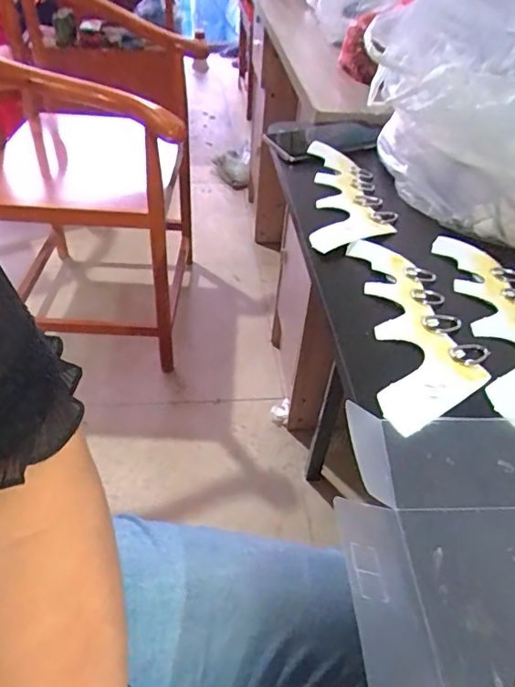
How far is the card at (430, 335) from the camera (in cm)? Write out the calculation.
Edges: (347, 246), (459, 403)
Physical size ~ 15.5 cm
Size in pixels = sqrt((459 - 347)**2 + (403 - 246)**2) = 193 px
Focal length ~ 520 px
Distance = focal length * physical size / size in pixels = 520 * 15.5 / 193 = 41.8 cm
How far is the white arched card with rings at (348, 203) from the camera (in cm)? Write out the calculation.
Edges: (322, 142), (322, 254)
Physical size ~ 12.2 cm
Size in pixels = 254 - 142 = 112 px
Distance = focal length * physical size / size in pixels = 520 * 12.2 / 112 = 56.6 cm
